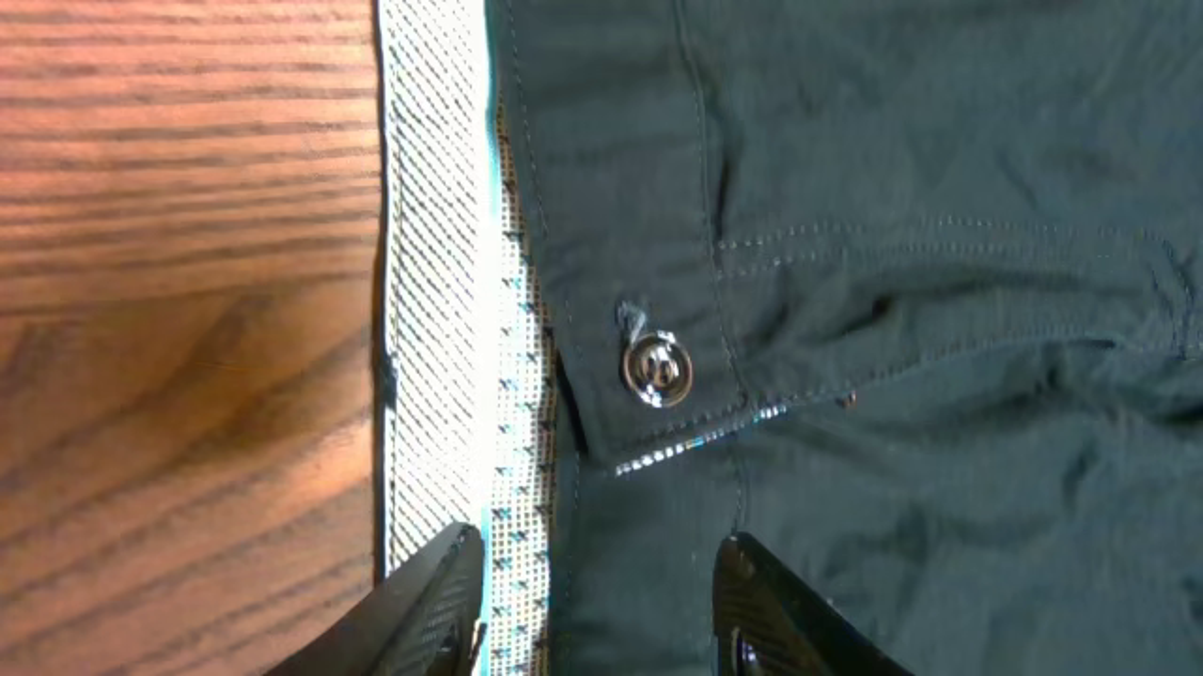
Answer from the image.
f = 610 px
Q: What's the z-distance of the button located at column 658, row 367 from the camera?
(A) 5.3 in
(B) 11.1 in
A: A
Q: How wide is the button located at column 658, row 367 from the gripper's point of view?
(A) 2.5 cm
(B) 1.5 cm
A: B
